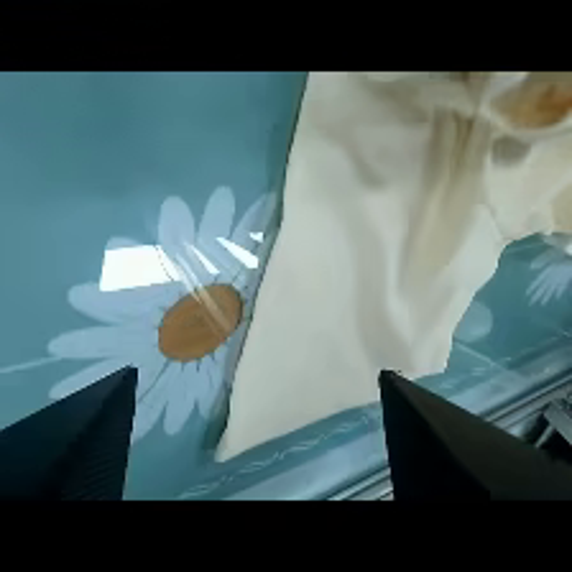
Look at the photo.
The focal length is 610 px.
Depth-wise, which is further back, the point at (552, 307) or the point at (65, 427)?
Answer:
The point at (552, 307).
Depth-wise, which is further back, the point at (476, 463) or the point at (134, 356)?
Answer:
The point at (134, 356).
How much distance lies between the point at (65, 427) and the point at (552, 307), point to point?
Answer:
46.6 cm.
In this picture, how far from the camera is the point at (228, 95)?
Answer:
20.0 cm.
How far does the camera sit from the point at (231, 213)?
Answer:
22.5 cm.
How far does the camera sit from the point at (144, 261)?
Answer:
21.3 cm.
